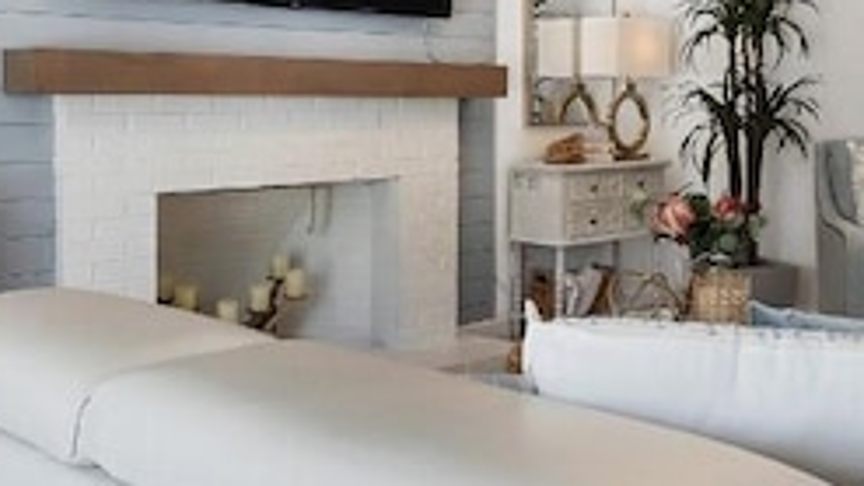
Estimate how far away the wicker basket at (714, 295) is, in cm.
291.4
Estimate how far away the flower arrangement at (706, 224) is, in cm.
303.3
